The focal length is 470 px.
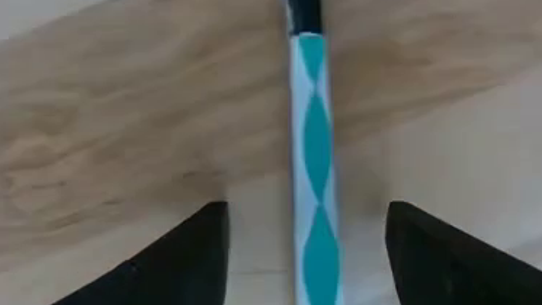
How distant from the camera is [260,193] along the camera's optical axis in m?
0.11

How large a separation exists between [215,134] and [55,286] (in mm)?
57

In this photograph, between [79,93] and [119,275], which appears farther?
[79,93]

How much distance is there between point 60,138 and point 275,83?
0.05 m

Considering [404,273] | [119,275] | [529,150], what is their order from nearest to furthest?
[119,275]
[404,273]
[529,150]

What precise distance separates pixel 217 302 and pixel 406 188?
0.05m

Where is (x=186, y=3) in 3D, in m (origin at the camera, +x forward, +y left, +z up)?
(0.096, 0.017, 0.031)

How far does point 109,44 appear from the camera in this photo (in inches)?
3.83

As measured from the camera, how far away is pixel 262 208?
115 mm

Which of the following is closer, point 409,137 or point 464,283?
point 464,283

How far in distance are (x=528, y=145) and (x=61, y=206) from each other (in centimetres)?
11.4

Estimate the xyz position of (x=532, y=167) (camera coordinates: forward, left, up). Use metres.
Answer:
(0.119, -0.066, -0.004)

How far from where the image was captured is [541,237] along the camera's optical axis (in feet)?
0.42

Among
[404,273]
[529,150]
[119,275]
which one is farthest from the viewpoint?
[529,150]

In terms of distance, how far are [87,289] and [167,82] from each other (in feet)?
0.16

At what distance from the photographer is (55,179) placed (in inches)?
4.21

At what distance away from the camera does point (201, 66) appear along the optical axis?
3.97 inches

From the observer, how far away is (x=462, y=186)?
119 millimetres

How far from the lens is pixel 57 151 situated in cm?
10.5

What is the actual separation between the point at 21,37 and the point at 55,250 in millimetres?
51

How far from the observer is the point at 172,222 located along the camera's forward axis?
114mm

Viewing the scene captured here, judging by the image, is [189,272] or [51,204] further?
[51,204]

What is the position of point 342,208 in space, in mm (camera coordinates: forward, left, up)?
(117, -18, -14)
